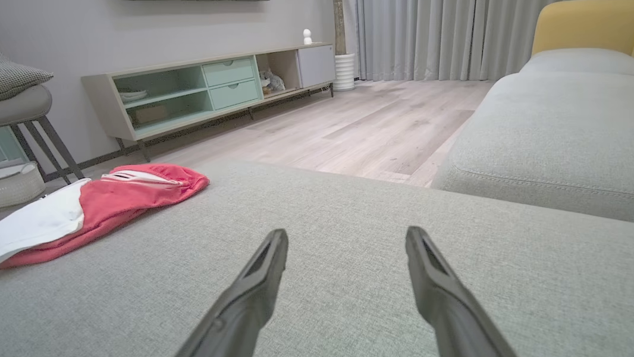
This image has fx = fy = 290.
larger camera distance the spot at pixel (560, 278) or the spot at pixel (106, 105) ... spot at pixel (106, 105)
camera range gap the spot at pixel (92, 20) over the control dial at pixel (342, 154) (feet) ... no control dial in this image
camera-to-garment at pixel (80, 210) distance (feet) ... 1.2
